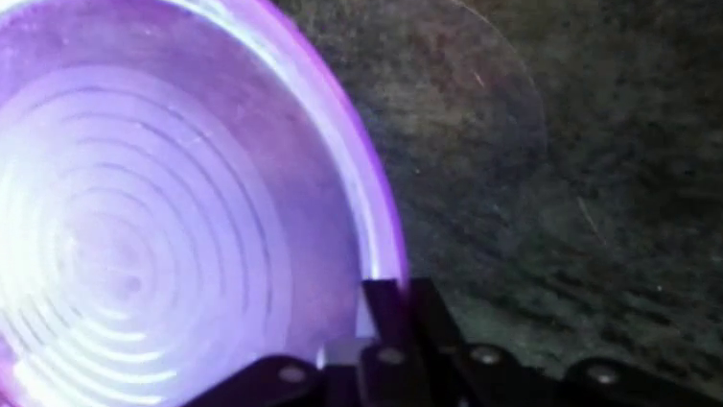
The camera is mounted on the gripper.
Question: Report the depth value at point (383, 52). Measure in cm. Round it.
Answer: 27

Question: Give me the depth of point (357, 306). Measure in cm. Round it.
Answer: 16

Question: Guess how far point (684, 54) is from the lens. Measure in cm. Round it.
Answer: 24

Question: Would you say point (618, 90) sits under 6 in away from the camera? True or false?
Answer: False.

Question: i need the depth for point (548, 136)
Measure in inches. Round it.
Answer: 10

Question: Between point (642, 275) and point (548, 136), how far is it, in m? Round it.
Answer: 0.06

